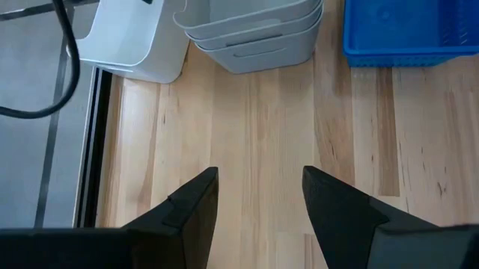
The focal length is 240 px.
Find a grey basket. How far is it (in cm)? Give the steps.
Pixel: (285, 51)
Edge pixels: (216, 61), (317, 36)
Size in the image = sqrt((317 - 216)^2 + (61 - 36)^2) = 104 px
True size: about 11.5 cm
Distance from the camera = focal length * true size / size in the image = 240 * 11.5 / 104 = 26.5 cm
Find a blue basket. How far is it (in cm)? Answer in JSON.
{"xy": [405, 33], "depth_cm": 27.8}
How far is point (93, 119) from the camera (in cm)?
36.9
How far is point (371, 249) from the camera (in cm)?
6.1
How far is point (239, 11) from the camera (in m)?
0.343
